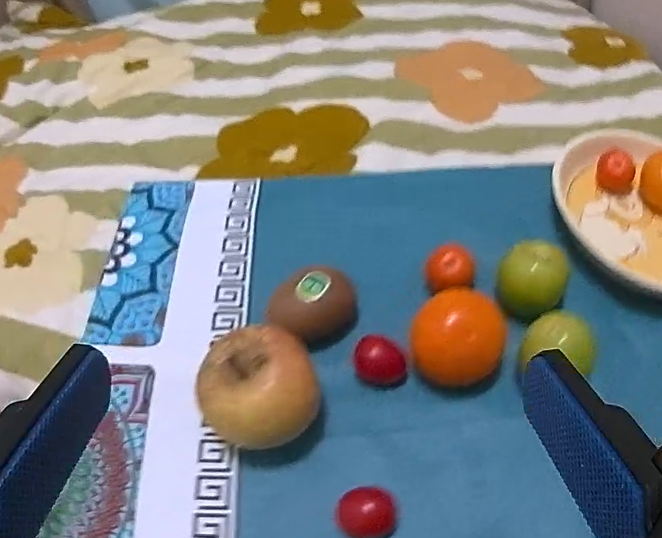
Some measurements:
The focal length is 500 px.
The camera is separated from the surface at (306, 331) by 0.321 m.
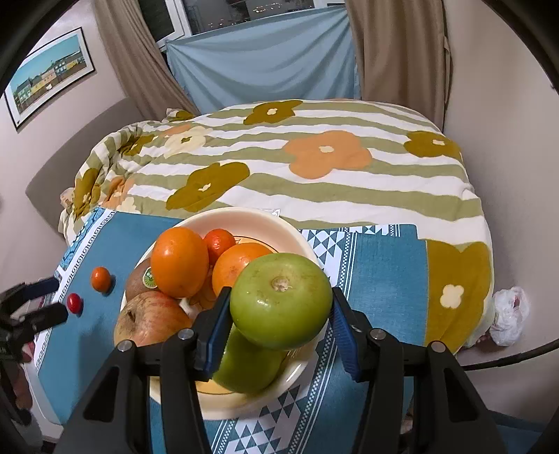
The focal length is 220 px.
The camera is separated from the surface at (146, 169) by 0.879 m.
